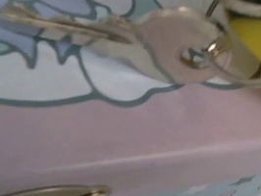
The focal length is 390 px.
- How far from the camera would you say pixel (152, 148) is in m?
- 0.051 metres.
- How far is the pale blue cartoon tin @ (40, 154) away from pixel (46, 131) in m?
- 0.003 metres.
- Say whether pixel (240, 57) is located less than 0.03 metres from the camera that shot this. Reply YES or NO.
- NO.
